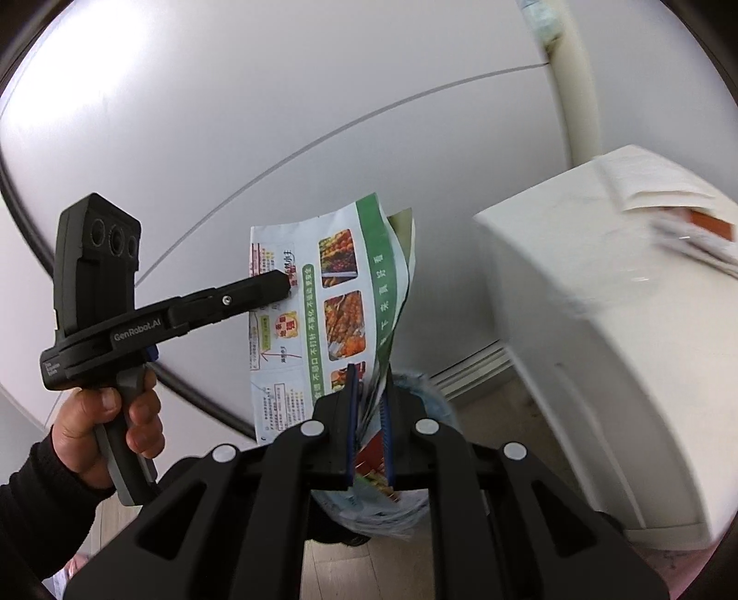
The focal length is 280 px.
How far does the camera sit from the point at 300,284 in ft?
0.563

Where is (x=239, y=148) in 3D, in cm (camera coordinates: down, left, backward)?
(-18.3, 14.8, -27.9)

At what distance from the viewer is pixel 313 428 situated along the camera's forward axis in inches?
3.05

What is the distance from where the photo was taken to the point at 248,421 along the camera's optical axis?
568 millimetres

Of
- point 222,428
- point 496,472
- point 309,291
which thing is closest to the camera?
point 496,472

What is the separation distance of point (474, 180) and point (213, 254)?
383 mm

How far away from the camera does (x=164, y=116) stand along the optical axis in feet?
0.752

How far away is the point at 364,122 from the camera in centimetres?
28.6

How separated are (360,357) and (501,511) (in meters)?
0.097

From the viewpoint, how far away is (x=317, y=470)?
6.5 centimetres

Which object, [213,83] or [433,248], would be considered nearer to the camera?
[213,83]

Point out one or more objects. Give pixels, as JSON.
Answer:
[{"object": "white cabinet", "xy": [600, 323]}]

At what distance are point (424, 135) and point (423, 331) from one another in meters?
0.318

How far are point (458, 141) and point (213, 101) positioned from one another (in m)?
0.313

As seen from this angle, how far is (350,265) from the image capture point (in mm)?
161

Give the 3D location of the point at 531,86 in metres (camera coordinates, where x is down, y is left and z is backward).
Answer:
(-0.324, -0.252, -0.276)

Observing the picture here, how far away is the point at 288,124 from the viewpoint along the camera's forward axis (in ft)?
0.894

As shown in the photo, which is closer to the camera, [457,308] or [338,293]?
[338,293]
